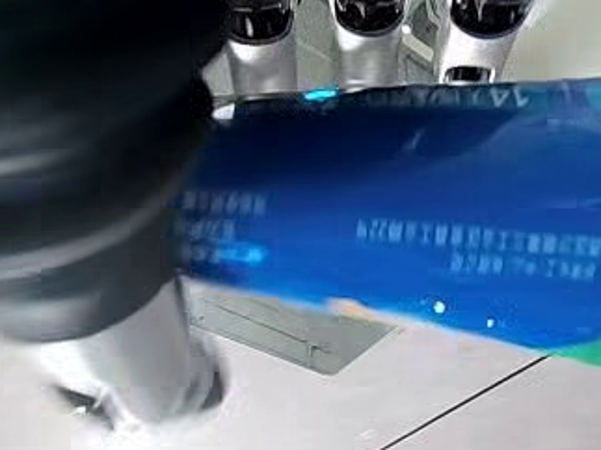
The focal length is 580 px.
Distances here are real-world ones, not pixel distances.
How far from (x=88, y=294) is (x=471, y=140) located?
2.94 inches

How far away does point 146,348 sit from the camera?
9.6 cm

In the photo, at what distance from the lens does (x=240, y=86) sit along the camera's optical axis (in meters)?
0.14

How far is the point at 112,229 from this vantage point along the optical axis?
0.07 m

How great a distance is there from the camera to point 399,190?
11.6 cm

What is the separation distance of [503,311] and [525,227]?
0.02 metres

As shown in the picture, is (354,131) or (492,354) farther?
(492,354)

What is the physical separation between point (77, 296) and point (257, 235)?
53 mm

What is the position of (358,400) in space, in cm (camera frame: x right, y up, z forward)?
(8.3, -25.4, 82.3)

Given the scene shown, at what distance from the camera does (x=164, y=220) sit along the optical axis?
0.08 metres

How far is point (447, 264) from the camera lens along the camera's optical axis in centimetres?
11.4

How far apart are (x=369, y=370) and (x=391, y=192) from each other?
0.69 meters

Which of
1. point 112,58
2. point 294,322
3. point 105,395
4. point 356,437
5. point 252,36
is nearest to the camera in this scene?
point 112,58

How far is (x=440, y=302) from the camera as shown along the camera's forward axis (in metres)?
0.12

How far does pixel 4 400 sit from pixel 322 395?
0.48 m

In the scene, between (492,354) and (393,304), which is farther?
(492,354)

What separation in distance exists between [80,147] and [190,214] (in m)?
0.06

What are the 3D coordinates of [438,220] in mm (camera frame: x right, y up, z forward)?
(27, 1, 114)

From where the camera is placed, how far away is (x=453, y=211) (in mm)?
114

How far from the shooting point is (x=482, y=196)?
11.2 cm

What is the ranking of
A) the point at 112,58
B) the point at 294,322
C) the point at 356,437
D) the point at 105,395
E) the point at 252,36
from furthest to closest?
1. the point at 356,437
2. the point at 294,322
3. the point at 252,36
4. the point at 105,395
5. the point at 112,58

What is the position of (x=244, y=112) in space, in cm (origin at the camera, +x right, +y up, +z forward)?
(-1.2, 2.4, 12.6)

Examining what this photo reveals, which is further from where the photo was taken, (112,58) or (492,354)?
(492,354)
